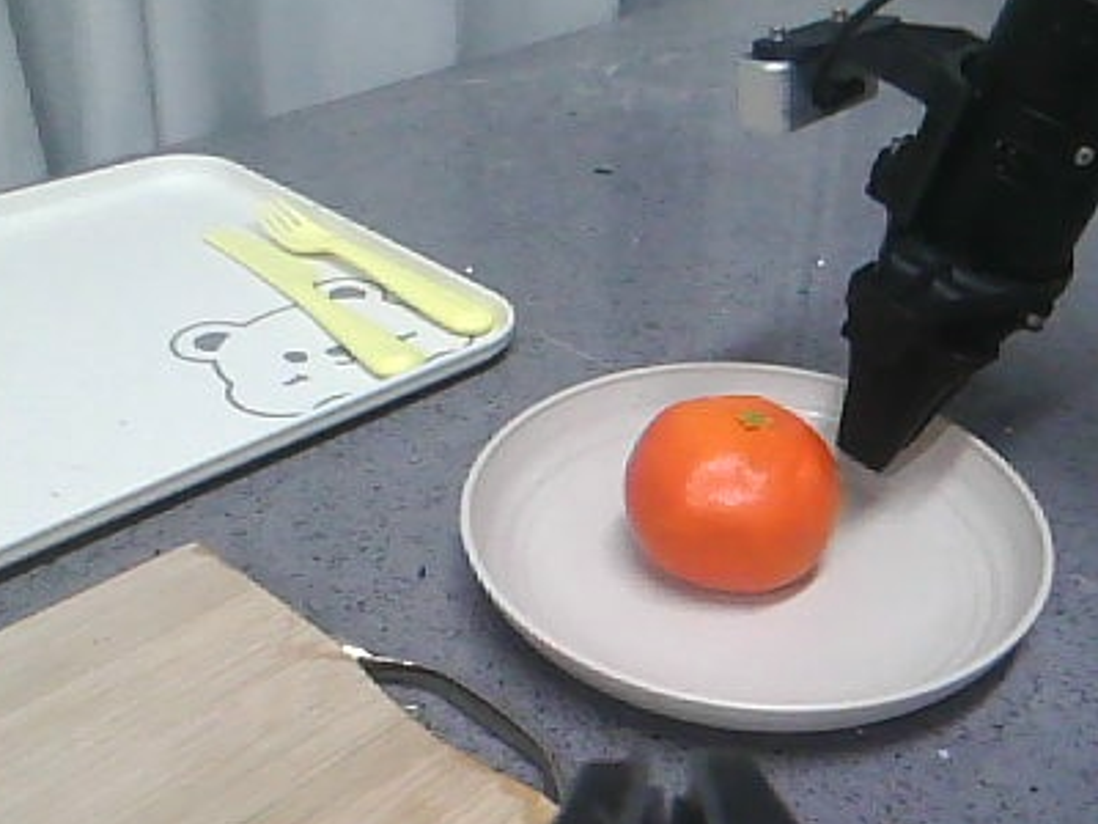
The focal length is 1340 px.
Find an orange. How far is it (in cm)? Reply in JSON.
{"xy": [734, 482], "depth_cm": 42.7}
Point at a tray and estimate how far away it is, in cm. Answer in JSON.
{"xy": [20, 366], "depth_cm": 54.9}
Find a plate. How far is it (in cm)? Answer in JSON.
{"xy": [934, 572], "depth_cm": 47.3}
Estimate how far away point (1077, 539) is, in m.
0.500
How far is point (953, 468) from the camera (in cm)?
50.1
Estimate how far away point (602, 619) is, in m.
0.447
